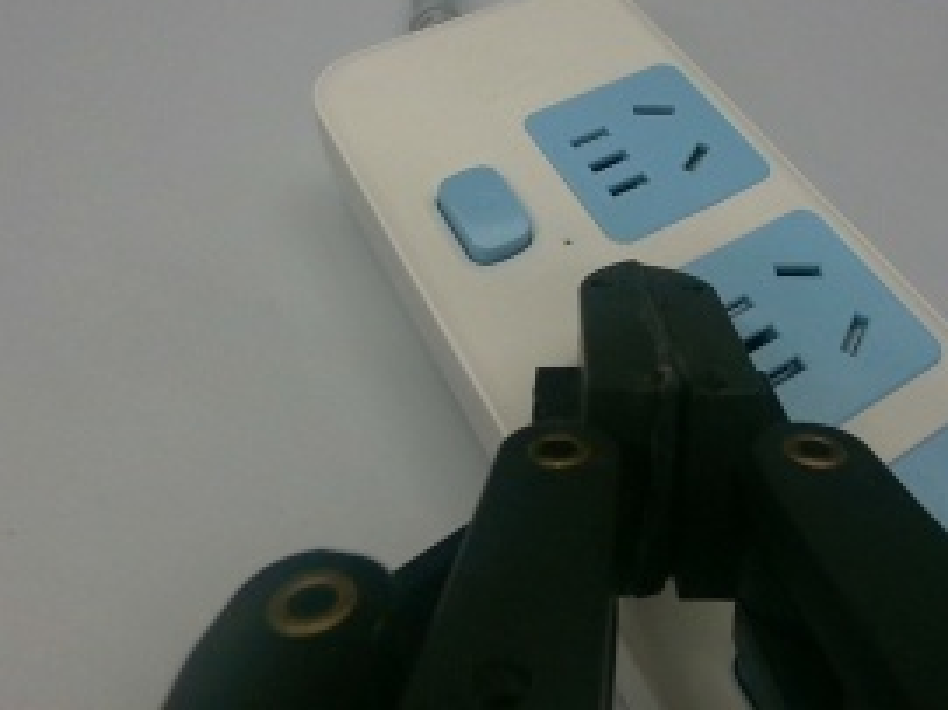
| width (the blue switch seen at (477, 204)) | 1 cm. |
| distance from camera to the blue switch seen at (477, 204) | 13 cm. |
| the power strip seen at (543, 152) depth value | 14 cm. |
